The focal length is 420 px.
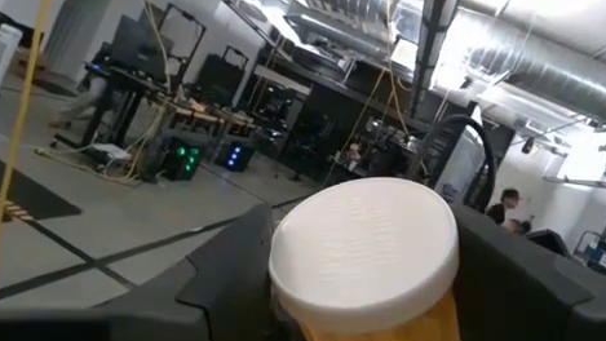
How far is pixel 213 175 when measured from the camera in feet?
18.29

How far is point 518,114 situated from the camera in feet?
16.77

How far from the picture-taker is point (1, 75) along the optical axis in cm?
384.5

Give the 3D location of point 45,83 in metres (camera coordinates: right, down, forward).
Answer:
(-3.481, -1.188, 5.750)

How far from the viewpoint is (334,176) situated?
581.9 centimetres

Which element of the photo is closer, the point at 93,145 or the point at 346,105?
the point at 93,145

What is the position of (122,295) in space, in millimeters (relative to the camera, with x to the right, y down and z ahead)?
(-992, 684, 2370)

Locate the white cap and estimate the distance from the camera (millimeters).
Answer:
(366, 255), 89 millimeters

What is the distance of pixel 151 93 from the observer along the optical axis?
161.48 inches

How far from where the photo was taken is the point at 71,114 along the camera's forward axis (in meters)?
4.37

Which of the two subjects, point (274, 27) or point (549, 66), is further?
point (274, 27)

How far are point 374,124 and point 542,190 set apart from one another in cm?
234.0

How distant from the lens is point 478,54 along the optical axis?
13.803 feet

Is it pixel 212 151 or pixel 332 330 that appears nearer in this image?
pixel 332 330

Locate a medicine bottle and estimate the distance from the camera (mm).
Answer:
(366, 302), 81 mm

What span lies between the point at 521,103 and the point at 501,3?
5.190ft

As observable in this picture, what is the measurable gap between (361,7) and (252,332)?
195.08 inches

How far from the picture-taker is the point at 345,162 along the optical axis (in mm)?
5781

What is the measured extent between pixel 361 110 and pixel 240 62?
1.79m
